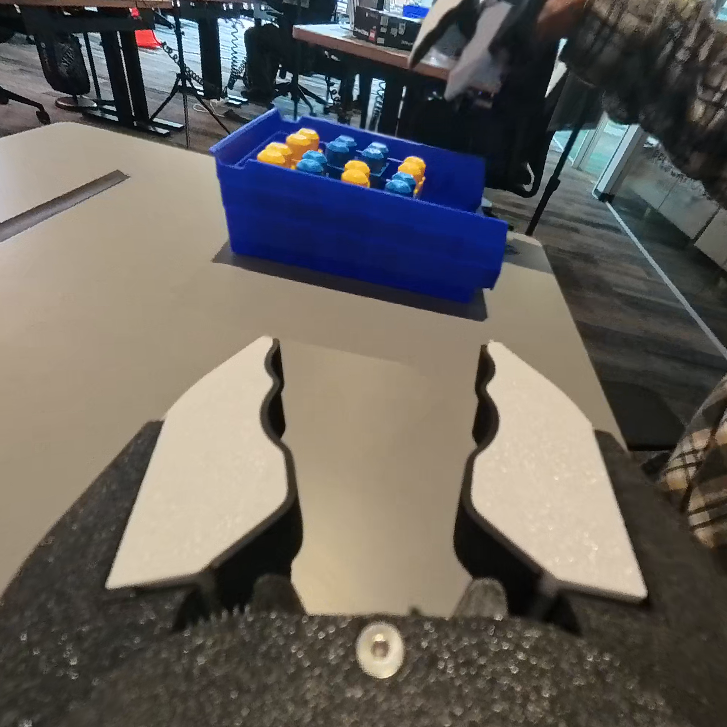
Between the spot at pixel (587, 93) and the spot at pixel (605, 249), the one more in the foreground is the spot at pixel (587, 93).
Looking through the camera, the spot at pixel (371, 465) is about 1 ft away.
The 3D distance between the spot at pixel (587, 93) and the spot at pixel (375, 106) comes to 7 ft.
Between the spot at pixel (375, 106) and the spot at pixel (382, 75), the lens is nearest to the spot at pixel (382, 75).
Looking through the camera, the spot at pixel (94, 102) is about 10 ft away.
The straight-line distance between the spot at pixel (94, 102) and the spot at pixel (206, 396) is 13 ft.
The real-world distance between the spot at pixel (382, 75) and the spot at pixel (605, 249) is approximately 7 ft.
